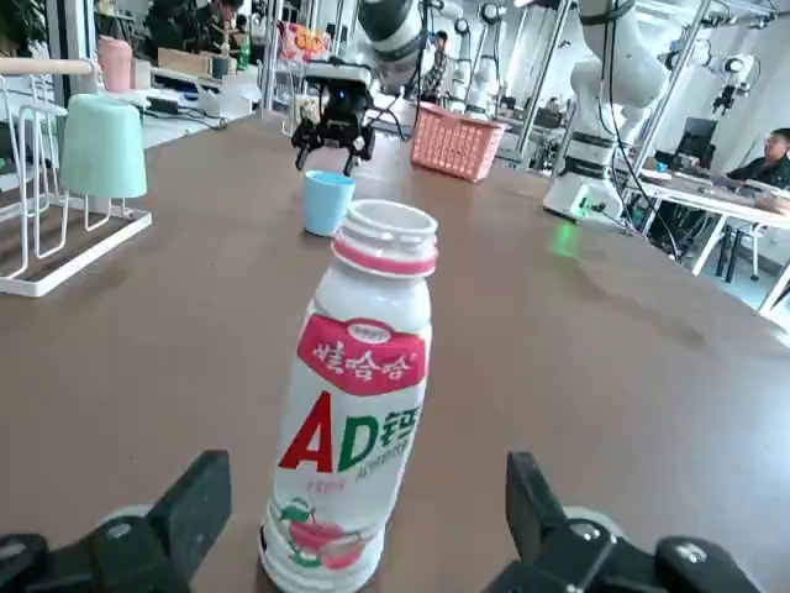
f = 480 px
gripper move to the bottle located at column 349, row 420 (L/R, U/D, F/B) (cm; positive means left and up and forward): (+1.1, +0.0, +3.3)
